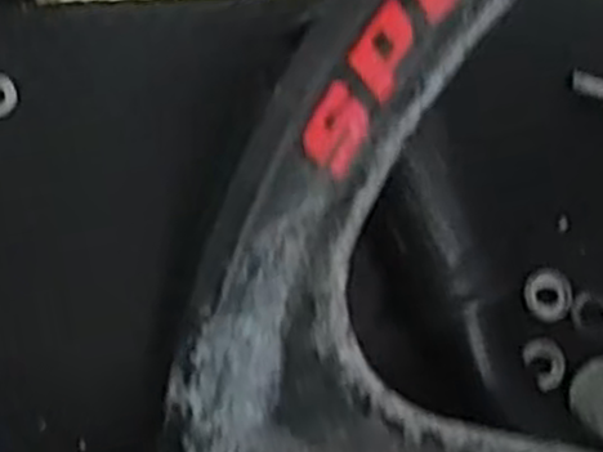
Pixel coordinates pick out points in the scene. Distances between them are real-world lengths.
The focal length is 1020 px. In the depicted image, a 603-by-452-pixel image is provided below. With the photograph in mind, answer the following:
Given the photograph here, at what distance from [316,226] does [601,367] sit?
0.286 feet

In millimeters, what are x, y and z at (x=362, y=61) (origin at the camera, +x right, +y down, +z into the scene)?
(14, -38, 233)

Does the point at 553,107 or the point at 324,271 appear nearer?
the point at 324,271

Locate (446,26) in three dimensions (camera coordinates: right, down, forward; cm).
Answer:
(3.3, -4.5, 23.1)

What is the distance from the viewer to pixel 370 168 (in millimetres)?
237

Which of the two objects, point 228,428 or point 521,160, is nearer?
point 228,428

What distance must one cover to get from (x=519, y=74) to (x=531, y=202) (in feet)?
0.122

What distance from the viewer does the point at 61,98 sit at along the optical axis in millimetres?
281

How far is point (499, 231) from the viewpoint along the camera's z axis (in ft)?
0.923

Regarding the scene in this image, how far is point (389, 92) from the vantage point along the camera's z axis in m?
0.236

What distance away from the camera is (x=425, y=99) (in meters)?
0.234

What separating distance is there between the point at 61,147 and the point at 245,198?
0.064 m

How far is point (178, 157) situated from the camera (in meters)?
0.274

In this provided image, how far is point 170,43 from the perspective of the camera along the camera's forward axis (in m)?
0.285

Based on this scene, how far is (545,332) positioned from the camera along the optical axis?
0.907 feet

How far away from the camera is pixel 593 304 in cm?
27.7

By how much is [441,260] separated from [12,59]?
132mm

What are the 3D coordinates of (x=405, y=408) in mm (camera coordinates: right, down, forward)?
(23, 40, 229)

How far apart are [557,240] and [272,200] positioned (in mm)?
87

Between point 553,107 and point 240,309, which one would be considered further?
point 553,107
